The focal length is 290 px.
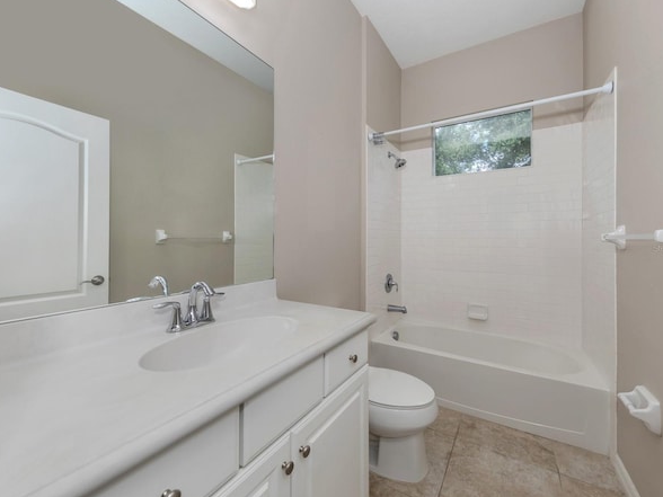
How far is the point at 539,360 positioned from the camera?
83.9 inches

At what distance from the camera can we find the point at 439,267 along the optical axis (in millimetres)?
2599

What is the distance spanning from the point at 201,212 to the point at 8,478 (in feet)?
2.94

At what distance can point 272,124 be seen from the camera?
1.38 m

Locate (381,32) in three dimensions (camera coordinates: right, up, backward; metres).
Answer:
(0.39, 1.69, -2.27)

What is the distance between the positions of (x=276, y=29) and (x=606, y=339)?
7.80 feet

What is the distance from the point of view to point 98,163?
85 cm

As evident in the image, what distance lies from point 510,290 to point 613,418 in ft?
3.25

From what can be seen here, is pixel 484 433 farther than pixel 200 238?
Yes

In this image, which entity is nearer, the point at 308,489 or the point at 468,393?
the point at 308,489

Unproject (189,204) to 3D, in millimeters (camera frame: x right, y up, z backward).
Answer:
(-524, 163, -1087)

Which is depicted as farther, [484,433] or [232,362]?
[484,433]

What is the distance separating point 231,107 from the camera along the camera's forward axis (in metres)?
1.23

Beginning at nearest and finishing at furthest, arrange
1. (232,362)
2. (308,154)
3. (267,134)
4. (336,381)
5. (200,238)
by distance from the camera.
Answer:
(232,362)
(336,381)
(200,238)
(267,134)
(308,154)

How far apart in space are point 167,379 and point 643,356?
171 centimetres

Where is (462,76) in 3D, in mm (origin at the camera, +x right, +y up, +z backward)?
(1119, 1471, -2472)

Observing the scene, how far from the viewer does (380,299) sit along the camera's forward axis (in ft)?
7.64

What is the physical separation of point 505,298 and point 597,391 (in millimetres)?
870

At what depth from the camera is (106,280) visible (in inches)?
33.9

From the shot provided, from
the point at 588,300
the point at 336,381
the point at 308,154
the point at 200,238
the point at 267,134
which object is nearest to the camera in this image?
the point at 336,381

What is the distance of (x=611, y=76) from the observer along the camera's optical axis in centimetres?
152

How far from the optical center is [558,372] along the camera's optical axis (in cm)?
200

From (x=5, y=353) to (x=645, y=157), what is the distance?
7.06 ft
